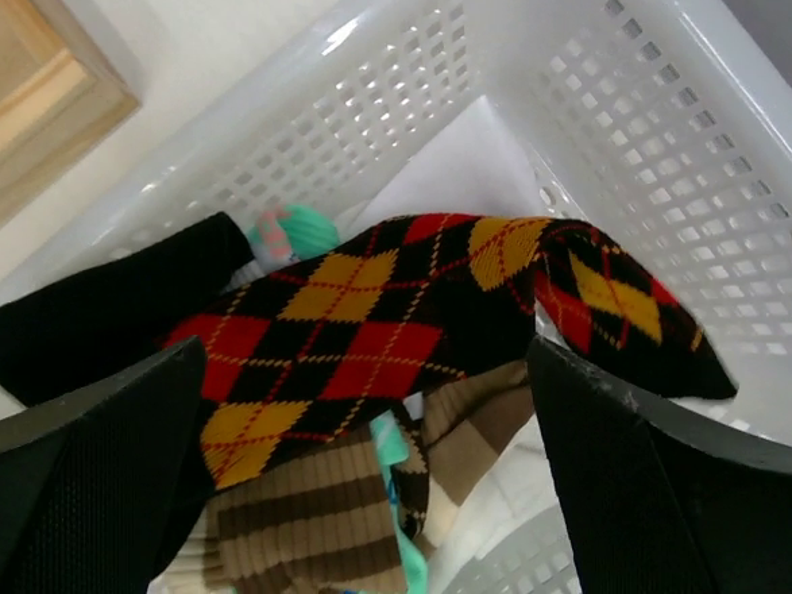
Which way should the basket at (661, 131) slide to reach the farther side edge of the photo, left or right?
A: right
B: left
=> B
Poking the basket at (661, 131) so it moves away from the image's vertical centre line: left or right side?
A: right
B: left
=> B
